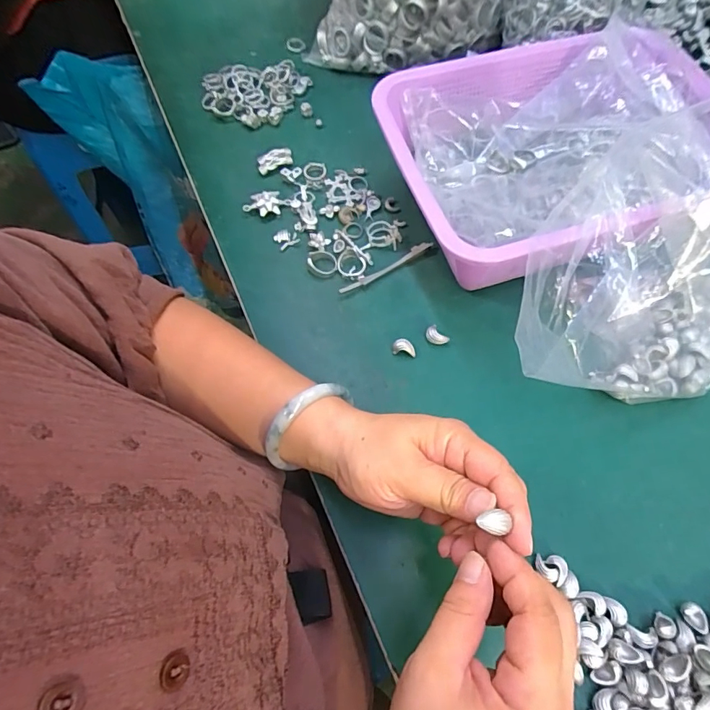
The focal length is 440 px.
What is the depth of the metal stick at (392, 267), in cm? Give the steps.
Opposite edges: (342, 295), (433, 242)
Physical size ≈ 9.7 cm
Apparent size = √((433 - 342)² + (295 - 242)²) = 105 px
Depth = focal length × physical size / apparent size = 440 × 9.7 / 105 = 40.6 cm
